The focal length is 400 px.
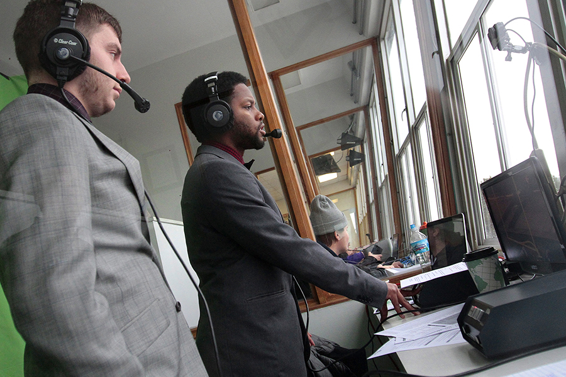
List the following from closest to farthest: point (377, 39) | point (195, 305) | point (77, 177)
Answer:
point (77, 177) < point (195, 305) < point (377, 39)

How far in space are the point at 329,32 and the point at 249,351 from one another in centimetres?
159

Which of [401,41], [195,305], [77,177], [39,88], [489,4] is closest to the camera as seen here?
[77,177]

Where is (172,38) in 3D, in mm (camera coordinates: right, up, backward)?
(-286, 386, -1039)

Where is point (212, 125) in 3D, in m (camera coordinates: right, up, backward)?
(-0.21, 0.18, -1.19)

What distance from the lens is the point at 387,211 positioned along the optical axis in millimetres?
2754

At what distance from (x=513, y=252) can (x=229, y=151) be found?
89 cm

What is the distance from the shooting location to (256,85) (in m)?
1.63

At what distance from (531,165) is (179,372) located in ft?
2.82

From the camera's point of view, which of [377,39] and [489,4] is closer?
[489,4]

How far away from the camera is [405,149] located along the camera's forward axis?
10.4 feet

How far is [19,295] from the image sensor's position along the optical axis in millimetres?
481

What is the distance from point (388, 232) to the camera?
2750 mm

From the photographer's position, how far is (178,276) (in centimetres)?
91

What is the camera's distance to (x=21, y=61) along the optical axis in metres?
0.70

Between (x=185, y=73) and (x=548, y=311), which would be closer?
(x=548, y=311)

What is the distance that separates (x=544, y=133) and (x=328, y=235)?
920 mm

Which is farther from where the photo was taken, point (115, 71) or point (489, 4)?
point (489, 4)

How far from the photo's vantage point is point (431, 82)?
2.28 meters

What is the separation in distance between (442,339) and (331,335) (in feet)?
3.16

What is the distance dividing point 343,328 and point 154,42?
1.37m

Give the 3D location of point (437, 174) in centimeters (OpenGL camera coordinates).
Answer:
(87, 8, -229)

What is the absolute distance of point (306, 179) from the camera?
188cm
